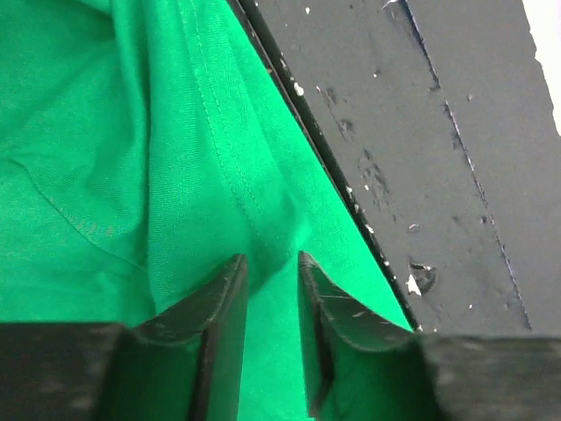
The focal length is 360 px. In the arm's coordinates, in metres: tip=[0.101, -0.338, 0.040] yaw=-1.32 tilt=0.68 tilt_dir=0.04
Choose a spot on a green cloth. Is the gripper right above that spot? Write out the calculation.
Green cloth: at (139, 153)
Spot straight below the gripper: (266, 253)
Offset right in the image ≈ -0.050 m
Offset up in the image ≈ 0.046 m
Image right, in the arm's axes = (cos(yaw), sin(yaw)) = (cos(-1.32), sin(-1.32)) = (0.248, -0.969)
Image up, in the arm's axes = (-sin(yaw), cos(yaw)) = (0.969, 0.248)
Move = offset right × image right + offset up × image up = -0.050 × (0.248, -0.969) + 0.046 × (0.969, 0.248) = (0.032, 0.060) m
Target = tip + move = (0.101, -0.338) + (0.032, 0.060) = (0.133, -0.278) m
Length of the move = √(0.032² + 0.060²) = 0.068 m
Lined up (within 0.02 m)? 0.068 ≥ 0.02, so no
